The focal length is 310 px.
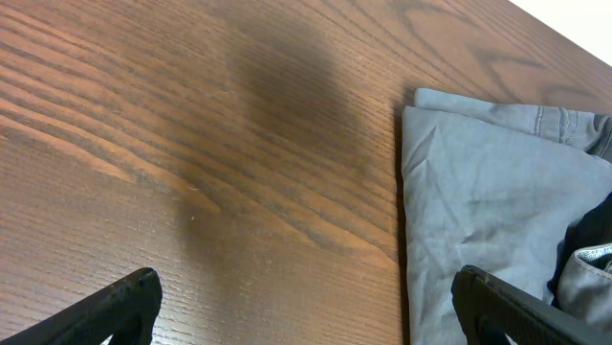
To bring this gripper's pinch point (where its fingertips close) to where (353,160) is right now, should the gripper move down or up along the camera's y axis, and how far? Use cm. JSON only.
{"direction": "up", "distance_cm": 4.4}

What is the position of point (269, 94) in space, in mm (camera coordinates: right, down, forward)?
(-32, -63, 250)

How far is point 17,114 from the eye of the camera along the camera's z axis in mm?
192

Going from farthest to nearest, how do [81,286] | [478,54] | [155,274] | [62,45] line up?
[478,54], [62,45], [81,286], [155,274]

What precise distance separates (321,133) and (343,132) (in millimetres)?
20

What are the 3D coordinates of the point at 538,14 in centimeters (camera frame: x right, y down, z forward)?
(28.9, -19.8, 38.6)

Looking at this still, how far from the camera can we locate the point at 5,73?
194 millimetres

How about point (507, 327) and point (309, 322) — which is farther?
point (309, 322)

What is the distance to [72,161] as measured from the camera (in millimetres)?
196

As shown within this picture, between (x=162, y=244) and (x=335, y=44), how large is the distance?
0.713ft

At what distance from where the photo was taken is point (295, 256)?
0.231 meters

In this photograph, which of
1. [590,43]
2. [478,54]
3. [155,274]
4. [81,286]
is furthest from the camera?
[590,43]

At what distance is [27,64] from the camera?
19.9cm

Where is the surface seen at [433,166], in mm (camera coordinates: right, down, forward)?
(103, -6, 255)

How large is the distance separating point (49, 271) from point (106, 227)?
37 millimetres

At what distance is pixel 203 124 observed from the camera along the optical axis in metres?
0.228

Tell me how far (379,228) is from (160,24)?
234 mm

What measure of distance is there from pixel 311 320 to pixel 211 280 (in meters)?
0.077

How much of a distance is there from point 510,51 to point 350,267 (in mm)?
319

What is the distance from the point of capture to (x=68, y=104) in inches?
7.94

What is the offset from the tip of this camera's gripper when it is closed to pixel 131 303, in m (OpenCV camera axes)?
(-0.045, 0.000, -0.016)

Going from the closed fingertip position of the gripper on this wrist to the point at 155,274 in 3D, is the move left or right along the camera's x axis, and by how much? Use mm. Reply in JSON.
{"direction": "left", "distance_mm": 46}

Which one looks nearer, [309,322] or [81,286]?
[81,286]

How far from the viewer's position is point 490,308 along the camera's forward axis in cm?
7.8

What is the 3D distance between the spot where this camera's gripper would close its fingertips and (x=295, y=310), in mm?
144

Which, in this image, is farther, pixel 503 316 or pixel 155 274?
pixel 155 274

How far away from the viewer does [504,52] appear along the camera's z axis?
35.7cm
